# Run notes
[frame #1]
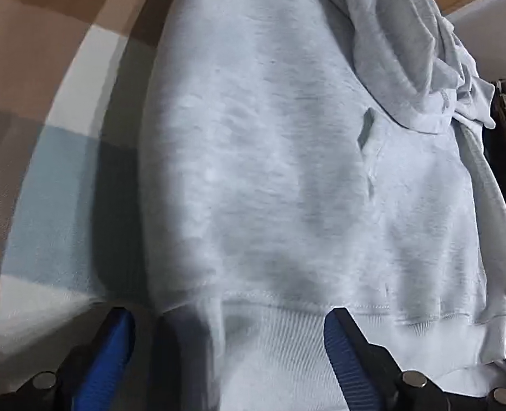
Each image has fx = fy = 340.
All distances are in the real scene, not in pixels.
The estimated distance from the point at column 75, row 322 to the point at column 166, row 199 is 2 in.
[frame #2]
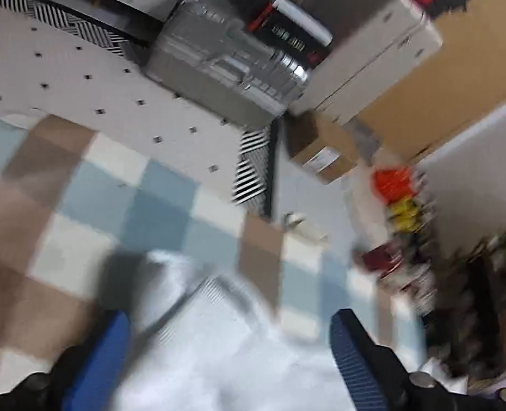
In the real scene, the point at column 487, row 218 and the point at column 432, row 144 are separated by 25 in, point to point.
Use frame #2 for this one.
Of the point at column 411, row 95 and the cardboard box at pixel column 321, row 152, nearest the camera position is the cardboard box at pixel column 321, row 152.
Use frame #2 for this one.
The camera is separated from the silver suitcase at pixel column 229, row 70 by 37 in.
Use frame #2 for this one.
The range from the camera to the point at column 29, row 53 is 29 in.
